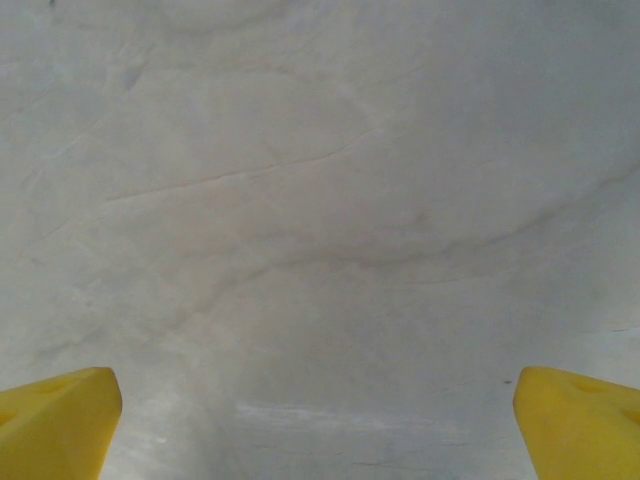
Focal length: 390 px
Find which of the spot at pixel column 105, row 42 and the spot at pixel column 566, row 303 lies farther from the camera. spot at pixel column 566, row 303
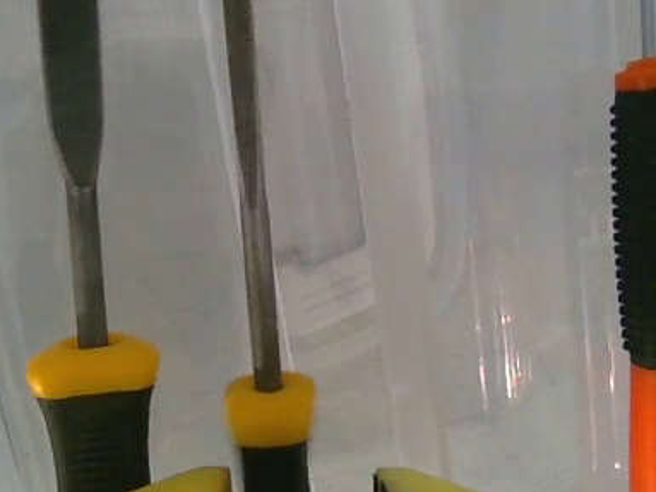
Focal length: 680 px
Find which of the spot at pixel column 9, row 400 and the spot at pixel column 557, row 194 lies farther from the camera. spot at pixel column 557, row 194
